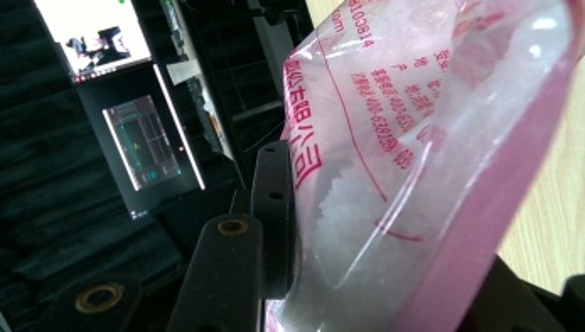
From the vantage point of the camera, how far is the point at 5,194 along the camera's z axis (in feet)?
6.812

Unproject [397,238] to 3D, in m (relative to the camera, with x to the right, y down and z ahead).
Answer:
(0.020, 0.014, 0.070)

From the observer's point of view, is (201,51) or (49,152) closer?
(201,51)

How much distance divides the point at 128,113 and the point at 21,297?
55.24 inches

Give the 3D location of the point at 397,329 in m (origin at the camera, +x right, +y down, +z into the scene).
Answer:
(0.019, 0.030, 0.066)

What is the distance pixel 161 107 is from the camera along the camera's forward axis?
70.19 inches

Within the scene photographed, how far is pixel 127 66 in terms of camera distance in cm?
172.1

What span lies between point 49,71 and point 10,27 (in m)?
0.271

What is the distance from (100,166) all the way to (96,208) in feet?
0.859

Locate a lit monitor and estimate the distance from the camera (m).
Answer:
(91, 22), 1.664 m

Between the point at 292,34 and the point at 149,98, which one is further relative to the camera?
the point at 149,98

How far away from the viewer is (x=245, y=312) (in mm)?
54

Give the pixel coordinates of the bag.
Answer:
[410, 140]

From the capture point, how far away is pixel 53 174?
2.129 metres

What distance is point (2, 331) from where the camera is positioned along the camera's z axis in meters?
2.160

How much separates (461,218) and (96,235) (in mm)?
2546

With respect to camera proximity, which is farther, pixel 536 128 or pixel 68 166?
pixel 68 166

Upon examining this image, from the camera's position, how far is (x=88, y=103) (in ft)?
5.630

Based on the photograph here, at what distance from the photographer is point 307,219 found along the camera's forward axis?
8.7cm
